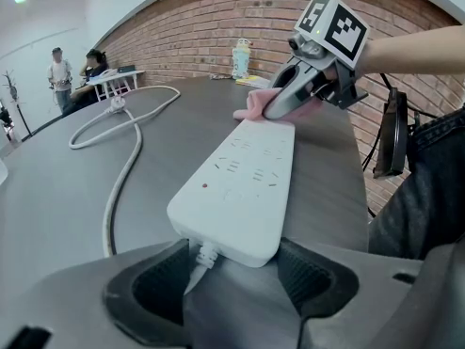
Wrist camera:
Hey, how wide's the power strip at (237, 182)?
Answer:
3.3 inches
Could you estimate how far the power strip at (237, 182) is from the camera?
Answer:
4.8 inches
